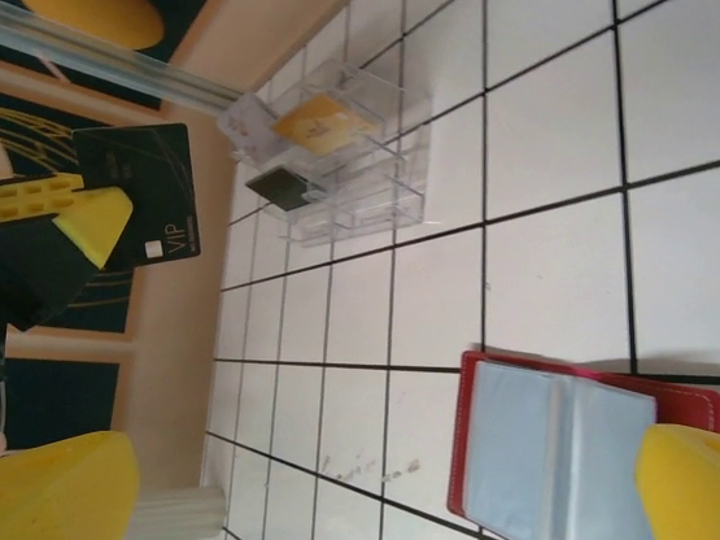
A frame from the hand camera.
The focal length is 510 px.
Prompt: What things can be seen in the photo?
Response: There is a dark card held by a gripper, a clear plastic holder with cards in it, an open card wallet with clear sleeves, and a white tiled surface.

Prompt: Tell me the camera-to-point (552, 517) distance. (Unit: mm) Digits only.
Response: 265

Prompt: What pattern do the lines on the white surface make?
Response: A grid of dark lines

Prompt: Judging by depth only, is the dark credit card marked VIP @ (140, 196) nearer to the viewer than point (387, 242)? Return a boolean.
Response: true

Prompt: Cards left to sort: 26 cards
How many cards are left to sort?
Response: There are 26 cards left to sort.

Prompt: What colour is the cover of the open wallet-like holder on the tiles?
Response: The cover is red.

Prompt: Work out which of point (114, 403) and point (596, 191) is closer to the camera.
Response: point (596, 191)

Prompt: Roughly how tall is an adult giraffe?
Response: About 5 metres

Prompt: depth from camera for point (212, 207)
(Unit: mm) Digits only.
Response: 843

